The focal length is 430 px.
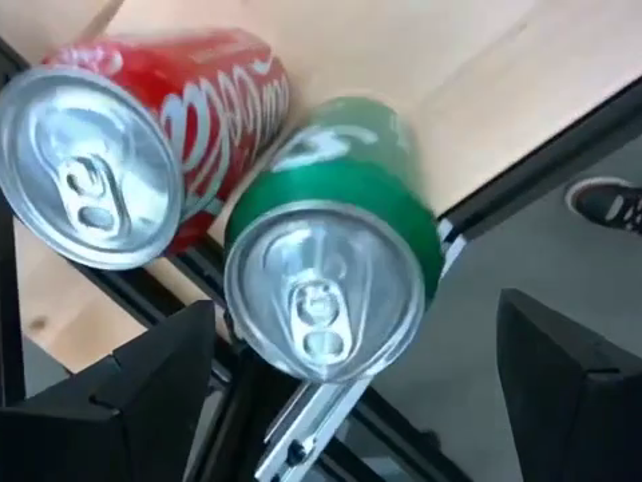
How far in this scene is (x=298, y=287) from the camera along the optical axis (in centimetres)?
11.1

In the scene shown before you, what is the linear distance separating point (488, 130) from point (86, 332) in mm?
285

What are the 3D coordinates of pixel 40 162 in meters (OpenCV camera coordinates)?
(-0.071, -0.020, 0.104)

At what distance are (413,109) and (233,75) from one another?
0.10m

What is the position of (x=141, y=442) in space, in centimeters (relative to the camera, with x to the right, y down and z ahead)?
(-2.8, 3.1, 6.5)

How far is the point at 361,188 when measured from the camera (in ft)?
0.35

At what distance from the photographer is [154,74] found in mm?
102

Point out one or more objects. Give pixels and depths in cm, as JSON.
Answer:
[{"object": "red can", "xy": [142, 127], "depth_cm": 9.7}]

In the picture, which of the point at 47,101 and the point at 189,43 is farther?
the point at 189,43

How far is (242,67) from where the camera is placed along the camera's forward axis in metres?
0.15

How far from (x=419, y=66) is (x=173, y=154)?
134 mm

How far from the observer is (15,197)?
109 millimetres

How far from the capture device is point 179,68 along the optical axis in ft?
0.36

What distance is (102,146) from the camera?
0.10 metres

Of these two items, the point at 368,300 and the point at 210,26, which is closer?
the point at 368,300

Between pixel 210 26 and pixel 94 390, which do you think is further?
pixel 210 26

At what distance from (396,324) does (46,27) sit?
0.22 meters

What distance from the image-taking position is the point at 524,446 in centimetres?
9.0
